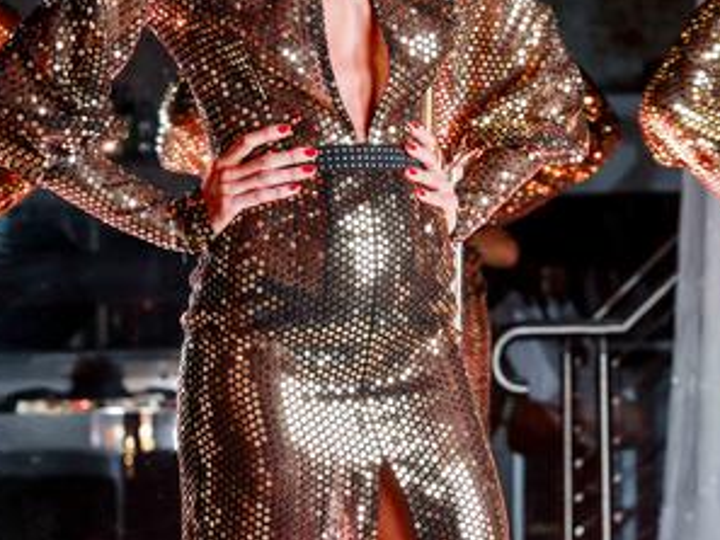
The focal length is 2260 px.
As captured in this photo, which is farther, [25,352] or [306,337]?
[25,352]

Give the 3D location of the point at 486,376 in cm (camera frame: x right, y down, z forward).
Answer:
(24, 20, 429)

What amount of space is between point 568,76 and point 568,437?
4.15ft

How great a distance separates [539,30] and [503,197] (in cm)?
26

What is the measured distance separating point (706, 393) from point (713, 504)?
0.73 feet

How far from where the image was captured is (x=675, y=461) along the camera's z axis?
455cm

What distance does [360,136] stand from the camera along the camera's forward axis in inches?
121

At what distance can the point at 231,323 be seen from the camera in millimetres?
3034

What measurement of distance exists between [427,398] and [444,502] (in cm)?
14

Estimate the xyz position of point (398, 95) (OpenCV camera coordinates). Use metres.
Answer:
(0.05, -0.24, 3.09)

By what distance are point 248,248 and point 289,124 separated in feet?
0.58

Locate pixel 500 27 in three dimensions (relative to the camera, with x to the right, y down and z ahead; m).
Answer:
(0.21, -0.36, 3.32)

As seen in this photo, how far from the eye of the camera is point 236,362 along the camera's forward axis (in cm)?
302

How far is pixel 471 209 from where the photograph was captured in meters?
3.27

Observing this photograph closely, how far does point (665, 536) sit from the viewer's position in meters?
4.54

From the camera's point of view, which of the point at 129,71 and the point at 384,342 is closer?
the point at 384,342

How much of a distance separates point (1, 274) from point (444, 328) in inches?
41.1

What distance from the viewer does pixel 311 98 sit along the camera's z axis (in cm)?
306

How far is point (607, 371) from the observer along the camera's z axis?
448cm

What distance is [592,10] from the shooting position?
14.2 feet

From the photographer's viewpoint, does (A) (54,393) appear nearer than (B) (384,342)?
No
